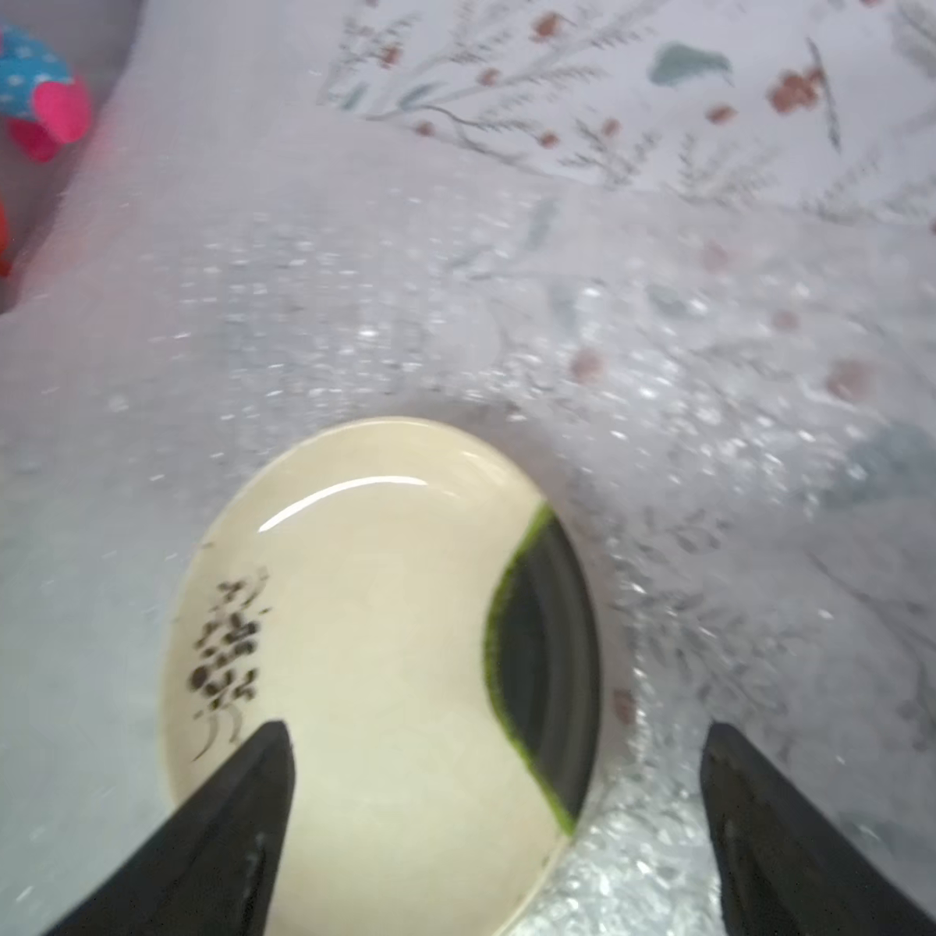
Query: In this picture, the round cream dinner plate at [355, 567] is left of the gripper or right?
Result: Pretty sure it's left.
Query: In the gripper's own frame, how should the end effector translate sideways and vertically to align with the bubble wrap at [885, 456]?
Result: The sideways and vertical offset from the gripper's axis to the bubble wrap at [885, 456] is 101 mm right and 27 mm up.
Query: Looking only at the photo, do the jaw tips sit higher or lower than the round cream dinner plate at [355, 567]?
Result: In the photo, the jaw tips appear lower than the round cream dinner plate at [355, 567].
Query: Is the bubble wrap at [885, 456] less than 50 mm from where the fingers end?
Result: No.
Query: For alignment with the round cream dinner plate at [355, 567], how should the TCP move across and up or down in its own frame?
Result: Move the gripper 57 mm left and 40 mm down.
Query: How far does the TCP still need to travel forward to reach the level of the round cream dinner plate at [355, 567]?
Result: 104 mm more.
